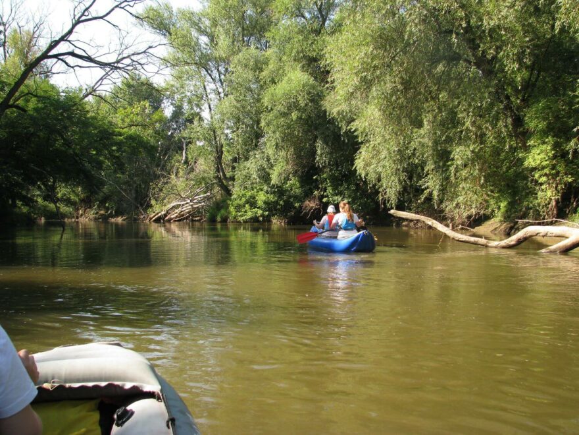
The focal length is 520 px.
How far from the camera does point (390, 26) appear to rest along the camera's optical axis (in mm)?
13695

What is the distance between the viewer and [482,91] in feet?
45.5

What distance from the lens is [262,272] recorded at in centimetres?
936

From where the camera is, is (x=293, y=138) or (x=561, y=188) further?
(x=293, y=138)

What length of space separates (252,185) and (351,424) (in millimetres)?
26728

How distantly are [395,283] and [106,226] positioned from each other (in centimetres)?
2426

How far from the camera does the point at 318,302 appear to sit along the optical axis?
6.65 metres

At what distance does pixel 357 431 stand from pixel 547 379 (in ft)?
5.44

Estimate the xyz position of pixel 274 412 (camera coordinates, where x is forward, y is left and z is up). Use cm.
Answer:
(325, 9, -122)

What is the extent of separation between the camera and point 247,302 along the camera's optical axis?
6.68 meters

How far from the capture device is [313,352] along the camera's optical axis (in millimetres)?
4434

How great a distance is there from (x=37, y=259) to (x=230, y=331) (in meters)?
8.07

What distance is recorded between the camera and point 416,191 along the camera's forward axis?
77.0 ft

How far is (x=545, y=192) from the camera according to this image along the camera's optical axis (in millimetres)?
14656

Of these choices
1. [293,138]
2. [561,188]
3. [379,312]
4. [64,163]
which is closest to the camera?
[379,312]

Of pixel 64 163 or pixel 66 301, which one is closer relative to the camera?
pixel 66 301

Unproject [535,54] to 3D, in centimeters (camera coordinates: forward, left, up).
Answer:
(1385, -656, 434)

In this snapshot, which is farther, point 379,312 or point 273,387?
point 379,312

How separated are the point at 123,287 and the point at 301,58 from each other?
19.6 metres

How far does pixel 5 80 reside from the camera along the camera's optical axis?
18.2 metres

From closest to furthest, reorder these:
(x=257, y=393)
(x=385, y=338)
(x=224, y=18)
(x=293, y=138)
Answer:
1. (x=257, y=393)
2. (x=385, y=338)
3. (x=293, y=138)
4. (x=224, y=18)

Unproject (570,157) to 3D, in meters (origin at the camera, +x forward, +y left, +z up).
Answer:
(13.55, -7.32, 1.57)

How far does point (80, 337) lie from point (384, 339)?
2.85 metres
